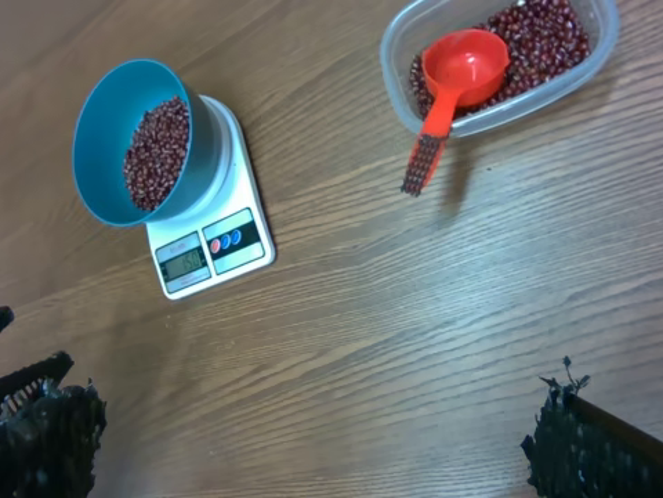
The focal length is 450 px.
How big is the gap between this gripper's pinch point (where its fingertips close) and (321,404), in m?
0.370

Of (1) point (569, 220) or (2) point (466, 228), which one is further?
(2) point (466, 228)

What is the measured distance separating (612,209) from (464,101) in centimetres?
14.4

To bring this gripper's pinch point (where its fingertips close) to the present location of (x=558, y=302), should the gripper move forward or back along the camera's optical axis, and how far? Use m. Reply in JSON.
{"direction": "forward", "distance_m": 0.270}

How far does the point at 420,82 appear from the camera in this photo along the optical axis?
390mm

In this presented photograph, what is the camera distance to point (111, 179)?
49.8 centimetres

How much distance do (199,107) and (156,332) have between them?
0.278 metres

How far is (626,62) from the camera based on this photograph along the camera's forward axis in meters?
0.356

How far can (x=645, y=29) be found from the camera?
35.2 centimetres

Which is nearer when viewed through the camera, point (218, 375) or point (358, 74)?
point (358, 74)

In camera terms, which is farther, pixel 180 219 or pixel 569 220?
pixel 180 219

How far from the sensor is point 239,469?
0.479 meters

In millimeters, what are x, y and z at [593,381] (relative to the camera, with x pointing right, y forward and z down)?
(205, 351, 103)

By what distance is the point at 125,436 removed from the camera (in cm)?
55.1

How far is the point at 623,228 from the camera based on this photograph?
0.349m

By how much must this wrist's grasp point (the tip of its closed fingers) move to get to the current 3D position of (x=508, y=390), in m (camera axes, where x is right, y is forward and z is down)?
(0.150, 0.280, 0.084)

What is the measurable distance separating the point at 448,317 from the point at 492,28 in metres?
0.252

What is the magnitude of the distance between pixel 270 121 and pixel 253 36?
107 mm

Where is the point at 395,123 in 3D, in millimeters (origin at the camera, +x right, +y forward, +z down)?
(62, 433, -121)

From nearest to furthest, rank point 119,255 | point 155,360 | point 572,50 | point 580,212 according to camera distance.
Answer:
point 572,50
point 580,212
point 155,360
point 119,255

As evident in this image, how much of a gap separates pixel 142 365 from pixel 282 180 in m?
0.289

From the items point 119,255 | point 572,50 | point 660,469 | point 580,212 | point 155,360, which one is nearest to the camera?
point 660,469

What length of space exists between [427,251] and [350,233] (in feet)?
0.259

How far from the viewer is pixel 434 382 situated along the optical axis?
15.80 inches

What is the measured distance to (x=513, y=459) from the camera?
370 millimetres

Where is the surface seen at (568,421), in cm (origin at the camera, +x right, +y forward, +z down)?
(4.6, 8.6, 3.3)

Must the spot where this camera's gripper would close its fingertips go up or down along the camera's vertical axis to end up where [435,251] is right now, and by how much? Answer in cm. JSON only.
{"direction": "up", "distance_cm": 3.3}
